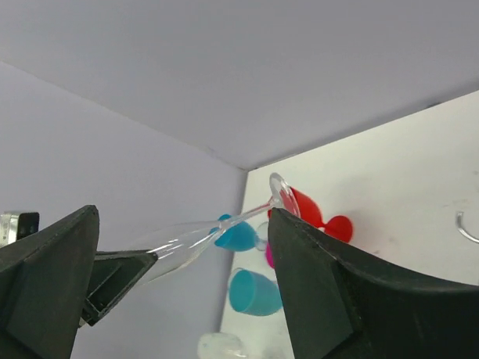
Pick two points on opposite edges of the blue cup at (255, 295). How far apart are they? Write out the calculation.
True size ≈ 7.6 cm
Edges: (251, 314), (260, 274)
Size in the image = sqrt((260 - 251)^2 + (314 - 274)^2) = 41 px
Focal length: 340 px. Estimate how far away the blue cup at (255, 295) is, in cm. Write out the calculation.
Depth = focal length * true size / size in the image = 340 * 7.6 / 41 = 63.0 cm
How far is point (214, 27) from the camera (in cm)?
60.8
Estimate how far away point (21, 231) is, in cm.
37.8
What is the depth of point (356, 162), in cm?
75.2
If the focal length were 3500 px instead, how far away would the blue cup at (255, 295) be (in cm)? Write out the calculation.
Depth = focal length * true size / size in the image = 3500 * 7.6 / 41 = 648.8 cm
